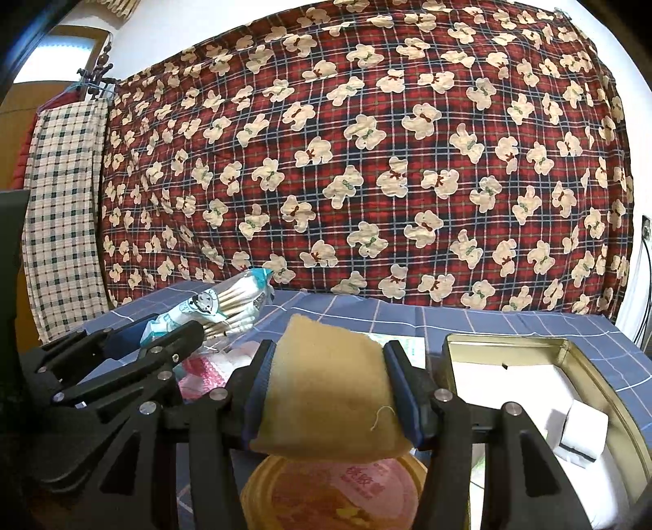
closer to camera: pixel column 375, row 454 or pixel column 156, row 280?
pixel column 375, row 454
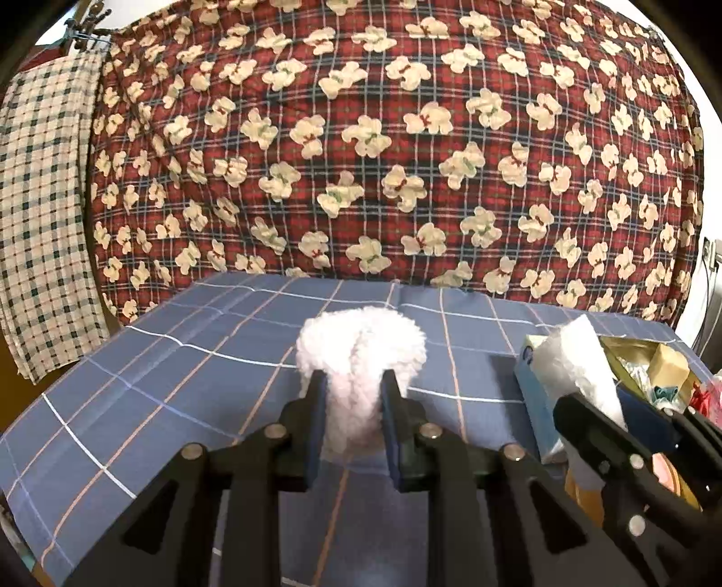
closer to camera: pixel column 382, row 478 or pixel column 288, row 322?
pixel column 382, row 478
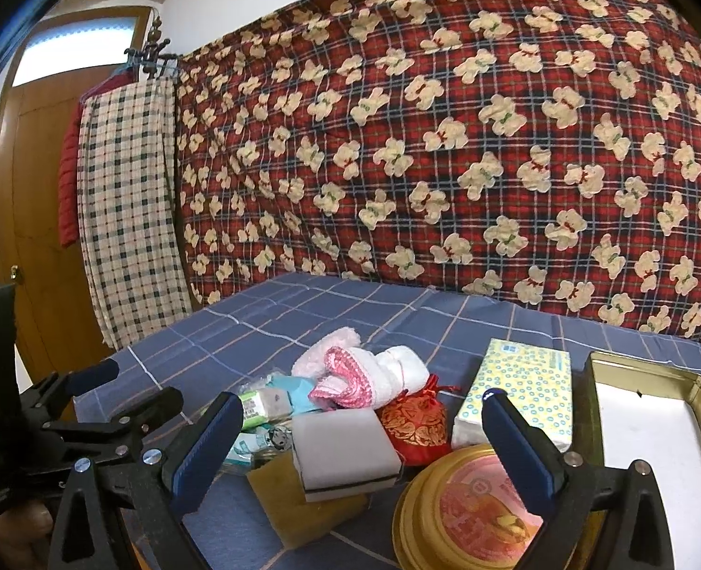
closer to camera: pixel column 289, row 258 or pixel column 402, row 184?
pixel column 402, row 184
